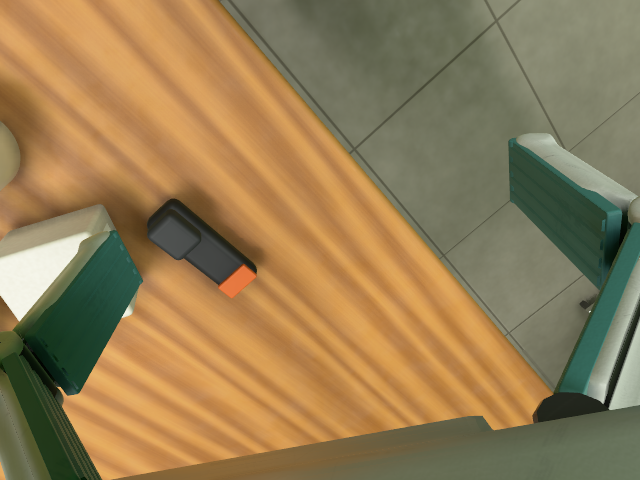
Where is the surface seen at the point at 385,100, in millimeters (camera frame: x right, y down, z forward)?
(214, -456, 1505)

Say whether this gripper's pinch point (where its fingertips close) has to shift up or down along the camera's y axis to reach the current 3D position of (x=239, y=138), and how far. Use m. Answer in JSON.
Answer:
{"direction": "up", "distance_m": 0.119}

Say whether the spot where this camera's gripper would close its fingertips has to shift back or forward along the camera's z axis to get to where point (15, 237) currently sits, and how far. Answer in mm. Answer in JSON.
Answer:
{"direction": "forward", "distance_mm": 367}

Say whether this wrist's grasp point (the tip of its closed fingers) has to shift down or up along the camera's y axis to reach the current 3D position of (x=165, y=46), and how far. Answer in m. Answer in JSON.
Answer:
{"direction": "up", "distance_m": 0.208}

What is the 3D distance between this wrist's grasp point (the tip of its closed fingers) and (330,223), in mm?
495

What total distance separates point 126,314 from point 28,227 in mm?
160

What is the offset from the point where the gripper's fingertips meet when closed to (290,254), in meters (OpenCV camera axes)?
(-0.040, 0.031, 0.502)

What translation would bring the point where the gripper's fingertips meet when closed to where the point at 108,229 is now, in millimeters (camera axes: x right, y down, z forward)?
(-254, -3, 388)

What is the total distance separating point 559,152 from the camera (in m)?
0.141

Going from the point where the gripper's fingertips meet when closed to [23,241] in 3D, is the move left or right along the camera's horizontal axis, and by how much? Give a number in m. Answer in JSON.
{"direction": "left", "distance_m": 0.333}

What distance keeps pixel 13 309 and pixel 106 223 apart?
0.452 ft

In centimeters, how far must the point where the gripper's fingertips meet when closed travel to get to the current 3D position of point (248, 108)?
43.4

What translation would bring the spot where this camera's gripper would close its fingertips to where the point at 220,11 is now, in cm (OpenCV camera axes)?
(-10.9, -24.7, 34.5)

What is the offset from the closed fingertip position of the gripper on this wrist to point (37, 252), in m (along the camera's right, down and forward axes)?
(-0.303, 0.023, 0.327)

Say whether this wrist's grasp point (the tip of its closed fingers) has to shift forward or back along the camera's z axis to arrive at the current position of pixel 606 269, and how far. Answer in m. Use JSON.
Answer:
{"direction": "back", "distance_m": 0.055}

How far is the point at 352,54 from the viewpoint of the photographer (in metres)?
1.417

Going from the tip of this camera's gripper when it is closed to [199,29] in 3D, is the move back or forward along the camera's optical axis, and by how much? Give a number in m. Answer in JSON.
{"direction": "forward", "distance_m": 0.347}

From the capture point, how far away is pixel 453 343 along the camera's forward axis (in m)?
0.832

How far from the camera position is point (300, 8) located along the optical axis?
1.328 m

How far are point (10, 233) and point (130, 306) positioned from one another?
169mm
